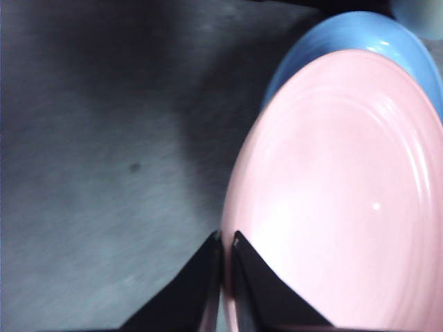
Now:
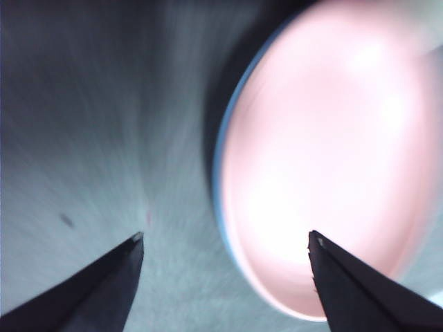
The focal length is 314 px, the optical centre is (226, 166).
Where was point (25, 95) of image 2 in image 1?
[115, 65]
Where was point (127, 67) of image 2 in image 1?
[190, 49]
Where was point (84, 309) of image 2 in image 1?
on the gripper
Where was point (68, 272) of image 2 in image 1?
[134, 211]
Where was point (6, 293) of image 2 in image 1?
[86, 224]
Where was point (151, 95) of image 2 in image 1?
[207, 72]
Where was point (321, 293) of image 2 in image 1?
on the gripper
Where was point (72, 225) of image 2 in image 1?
[140, 173]
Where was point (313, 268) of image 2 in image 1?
on the gripper
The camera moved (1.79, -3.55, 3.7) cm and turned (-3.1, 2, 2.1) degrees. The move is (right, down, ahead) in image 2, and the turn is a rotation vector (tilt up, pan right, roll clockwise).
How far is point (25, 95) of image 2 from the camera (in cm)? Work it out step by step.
Same point in image 1: (115, 65)
Lens distortion: small
Without the rotation = (115, 65) rotated by (3.1, -2, -2.1) degrees = (96, 49)
Disparity in x = 96 − 25 = 71 px
Pixels from centre = 96 − 226 = -130 px
Depth = (focal length × move right − pixels from centre × move ahead) / disparity = (314 × 1.79 − (-130) × 3.7) / 71 = (562.06 − (-481)) / 71 = 1043.06 / 71 = 14.7 cm
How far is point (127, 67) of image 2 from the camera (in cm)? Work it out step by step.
Same point in image 1: (190, 49)
Lens distortion: small
Without the rotation = (190, 49) rotated by (3.1, -2, -2.1) degrees = (173, 30)
Disparity in x = 173 − 127 = 46 px
Pixels from centre = 173 − 226 = -53 px
Depth = (focal length × move right − pixels from centre × move ahead) / disparity = (314 × 1.79 − (-53) × 3.7) / 46 = (562.06 − (-196.1)) / 46 = 758.16 / 46 = 16.5 cm
